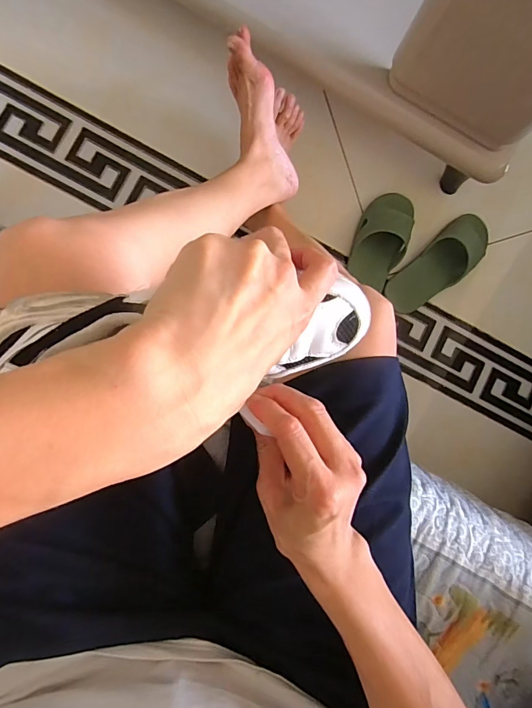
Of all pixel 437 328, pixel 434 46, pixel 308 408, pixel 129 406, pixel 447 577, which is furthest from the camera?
pixel 437 328

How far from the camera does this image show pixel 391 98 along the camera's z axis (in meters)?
0.686

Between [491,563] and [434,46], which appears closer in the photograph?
[491,563]

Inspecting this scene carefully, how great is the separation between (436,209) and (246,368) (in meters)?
0.843

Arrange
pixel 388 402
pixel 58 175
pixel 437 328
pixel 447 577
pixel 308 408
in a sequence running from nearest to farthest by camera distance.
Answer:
pixel 308 408 → pixel 388 402 → pixel 447 577 → pixel 58 175 → pixel 437 328

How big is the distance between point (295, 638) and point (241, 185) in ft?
1.695

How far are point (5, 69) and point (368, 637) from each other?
99.2 cm

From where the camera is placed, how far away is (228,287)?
17.2 centimetres

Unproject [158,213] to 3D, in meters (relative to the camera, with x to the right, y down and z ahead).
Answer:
(-0.110, -0.144, 0.404)

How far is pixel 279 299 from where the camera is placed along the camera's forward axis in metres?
0.190

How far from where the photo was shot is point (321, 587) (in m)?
0.266

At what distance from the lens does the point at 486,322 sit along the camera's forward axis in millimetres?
1248

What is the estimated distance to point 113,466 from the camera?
136mm

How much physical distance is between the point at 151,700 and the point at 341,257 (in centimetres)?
71.7

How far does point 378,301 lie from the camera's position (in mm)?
374

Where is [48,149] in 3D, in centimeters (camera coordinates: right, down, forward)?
(-38.9, -36.7, 70.8)

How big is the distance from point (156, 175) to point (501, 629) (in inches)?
32.72

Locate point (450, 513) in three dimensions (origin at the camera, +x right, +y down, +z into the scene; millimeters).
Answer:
(204, 177, 437)

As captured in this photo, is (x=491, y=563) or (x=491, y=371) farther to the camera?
(x=491, y=371)

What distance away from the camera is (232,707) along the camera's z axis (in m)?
0.279

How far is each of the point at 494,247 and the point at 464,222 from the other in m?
0.612

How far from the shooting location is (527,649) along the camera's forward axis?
410 mm

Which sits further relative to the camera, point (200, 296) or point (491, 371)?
point (491, 371)
